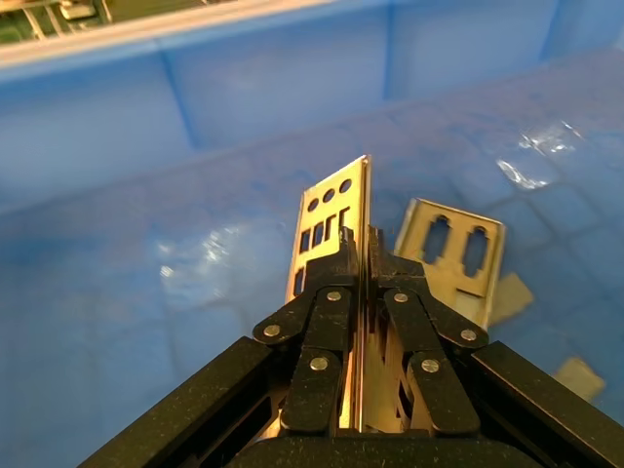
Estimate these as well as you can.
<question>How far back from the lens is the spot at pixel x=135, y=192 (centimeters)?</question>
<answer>About 24.8 cm from the camera.</answer>
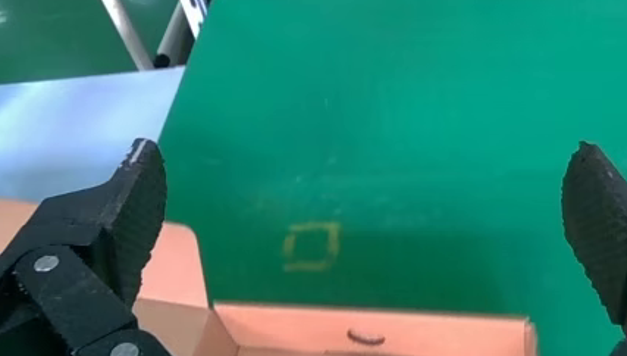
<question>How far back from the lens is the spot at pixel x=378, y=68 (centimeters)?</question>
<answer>About 53.5 cm from the camera.</answer>
